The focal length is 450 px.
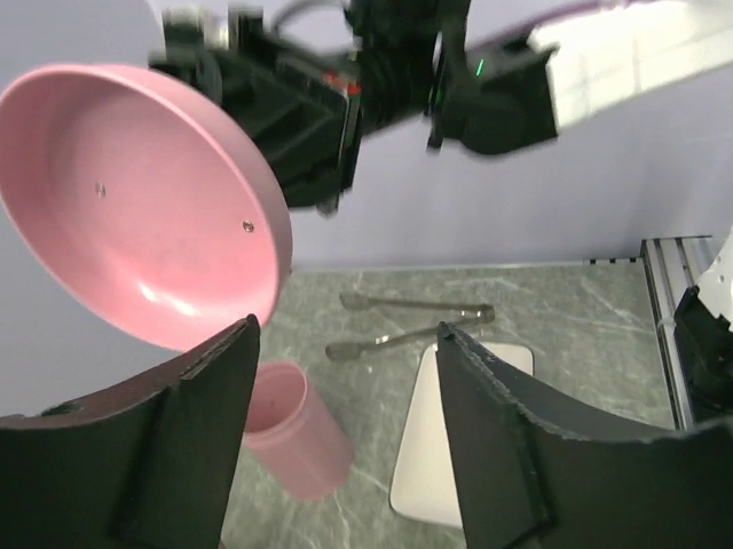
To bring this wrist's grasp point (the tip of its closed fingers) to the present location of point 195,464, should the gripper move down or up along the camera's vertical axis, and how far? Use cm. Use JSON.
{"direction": "down", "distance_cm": 2.3}

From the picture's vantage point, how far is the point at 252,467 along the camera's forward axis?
632 millimetres

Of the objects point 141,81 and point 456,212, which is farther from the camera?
point 456,212

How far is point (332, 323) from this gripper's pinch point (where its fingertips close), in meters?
0.666

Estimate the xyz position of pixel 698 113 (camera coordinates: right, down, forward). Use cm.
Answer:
(44.3, -21.8, 59.0)

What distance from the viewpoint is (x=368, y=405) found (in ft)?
2.140

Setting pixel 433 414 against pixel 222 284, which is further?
pixel 433 414

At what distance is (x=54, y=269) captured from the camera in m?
0.177

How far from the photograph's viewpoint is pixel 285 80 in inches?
8.75

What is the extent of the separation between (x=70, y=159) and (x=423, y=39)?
0.665ft

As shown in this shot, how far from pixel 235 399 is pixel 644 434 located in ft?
0.352

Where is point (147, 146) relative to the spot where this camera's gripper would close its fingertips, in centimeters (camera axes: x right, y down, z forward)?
(-7.1, -6.4, 0.8)

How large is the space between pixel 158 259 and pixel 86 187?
0.038 metres

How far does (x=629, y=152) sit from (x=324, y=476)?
2.031 feet

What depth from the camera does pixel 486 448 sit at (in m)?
0.088

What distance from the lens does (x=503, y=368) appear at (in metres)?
0.101

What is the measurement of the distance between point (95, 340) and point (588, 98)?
653 millimetres

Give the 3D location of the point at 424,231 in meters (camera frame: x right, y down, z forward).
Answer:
(0.112, -0.087, 0.851)

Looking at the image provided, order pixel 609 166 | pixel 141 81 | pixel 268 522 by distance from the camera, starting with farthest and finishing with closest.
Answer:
pixel 609 166, pixel 268 522, pixel 141 81

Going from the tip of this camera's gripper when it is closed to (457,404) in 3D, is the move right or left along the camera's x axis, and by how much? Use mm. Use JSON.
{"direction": "right", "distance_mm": 30}

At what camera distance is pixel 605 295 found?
67.4cm

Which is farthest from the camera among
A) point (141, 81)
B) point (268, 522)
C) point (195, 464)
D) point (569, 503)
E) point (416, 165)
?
point (416, 165)

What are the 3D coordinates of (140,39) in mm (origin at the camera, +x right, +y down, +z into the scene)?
(-351, -372, 692)

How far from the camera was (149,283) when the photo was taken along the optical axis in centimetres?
19.4

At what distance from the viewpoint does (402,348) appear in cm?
71.5

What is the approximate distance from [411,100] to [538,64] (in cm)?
7.8

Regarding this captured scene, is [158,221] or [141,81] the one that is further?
[158,221]
